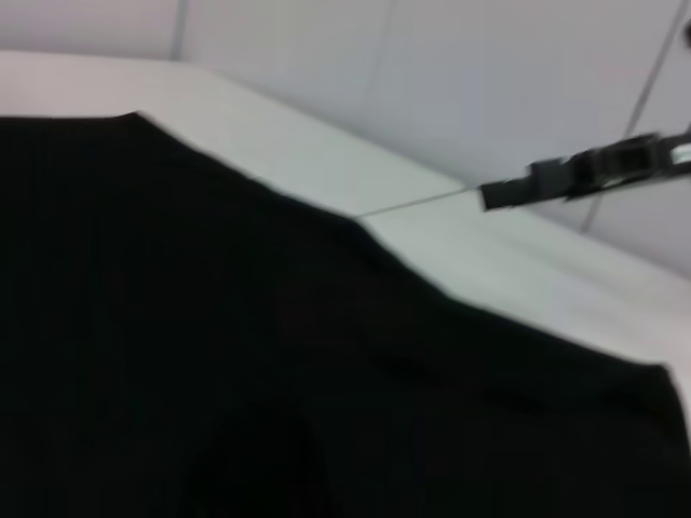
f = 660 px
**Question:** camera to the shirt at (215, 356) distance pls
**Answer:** roughly 39.9 cm

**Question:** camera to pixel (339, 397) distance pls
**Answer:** roughly 39.3 cm

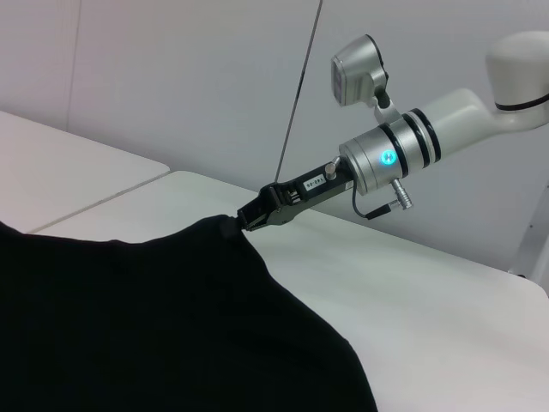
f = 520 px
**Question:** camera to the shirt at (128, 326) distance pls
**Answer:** roughly 41.8 cm

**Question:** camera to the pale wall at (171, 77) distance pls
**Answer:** roughly 85.1 cm

